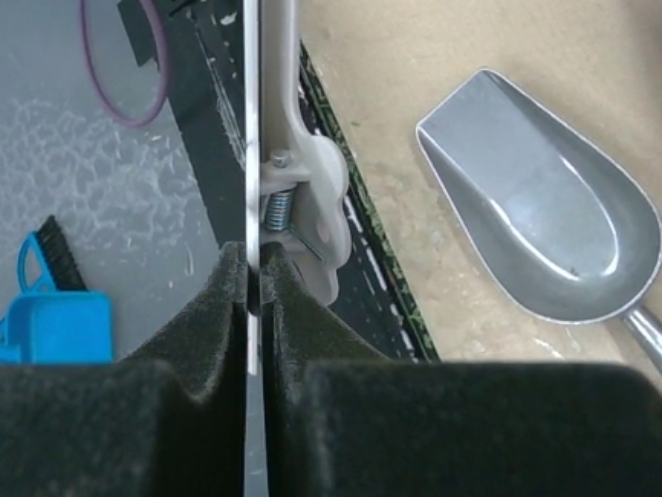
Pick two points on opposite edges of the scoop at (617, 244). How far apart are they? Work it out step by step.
Real span ≈ 7.2 cm
Edge pixels: (555, 322), (652, 202)
Apparent span = √((652 − 555)² + (322 − 202)²) = 154 px
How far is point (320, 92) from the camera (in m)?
0.415
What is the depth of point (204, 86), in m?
0.465
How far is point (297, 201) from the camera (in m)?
0.139
